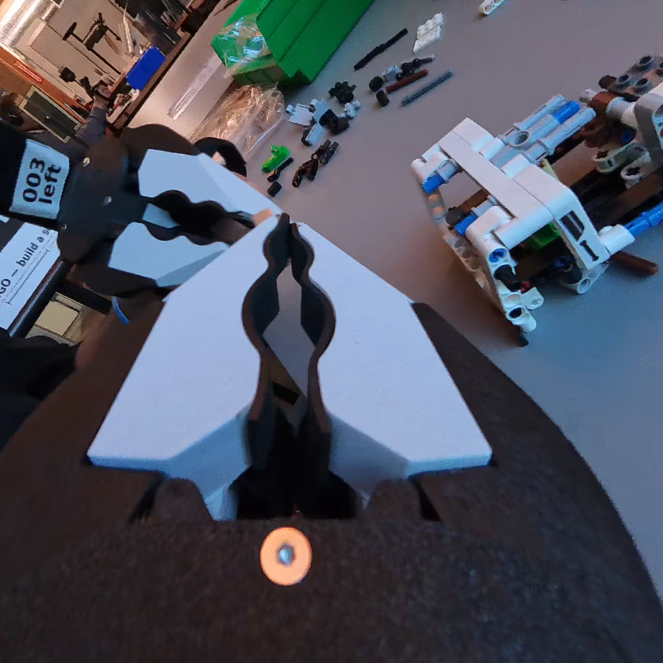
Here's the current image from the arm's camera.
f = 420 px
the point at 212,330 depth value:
3.4 in
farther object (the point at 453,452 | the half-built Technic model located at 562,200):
the half-built Technic model located at 562,200
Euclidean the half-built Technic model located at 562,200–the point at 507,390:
3.2 in
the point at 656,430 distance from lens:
5.9 in
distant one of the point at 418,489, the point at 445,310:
the point at 445,310
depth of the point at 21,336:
22.4 in
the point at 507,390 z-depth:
3.2 in
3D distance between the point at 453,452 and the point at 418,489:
0.3 in
